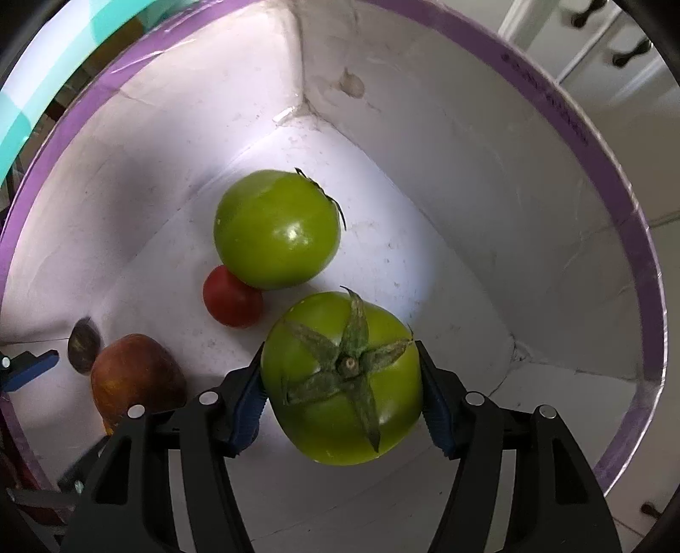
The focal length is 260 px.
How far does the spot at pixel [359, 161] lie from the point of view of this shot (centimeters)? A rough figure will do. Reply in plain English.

The range from the camera to the spot at pixel [359, 161] is 14 centimeters.

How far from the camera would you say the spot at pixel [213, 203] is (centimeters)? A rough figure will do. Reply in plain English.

The distance between the lens and the spot at pixel [213, 203] is 14 centimeters.

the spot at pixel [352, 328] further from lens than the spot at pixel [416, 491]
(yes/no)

No.

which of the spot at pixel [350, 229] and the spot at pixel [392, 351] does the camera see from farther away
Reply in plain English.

Out of the spot at pixel [350, 229] and the spot at pixel [392, 351], the one further from the camera is the spot at pixel [350, 229].

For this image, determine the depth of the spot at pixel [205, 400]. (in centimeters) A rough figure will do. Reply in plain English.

In camera coordinates, the spot at pixel [205, 400] has a depth of 7 centimeters.

